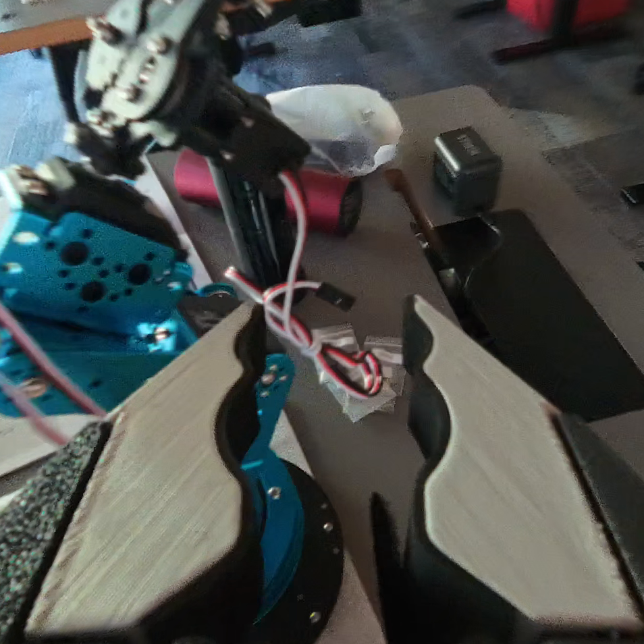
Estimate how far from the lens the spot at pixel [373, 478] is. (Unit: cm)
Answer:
about 38.8 centimetres
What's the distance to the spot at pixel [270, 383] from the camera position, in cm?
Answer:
about 22.3 centimetres
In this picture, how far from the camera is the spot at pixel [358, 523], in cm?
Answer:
about 36.5 centimetres
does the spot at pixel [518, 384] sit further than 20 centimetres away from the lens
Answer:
no
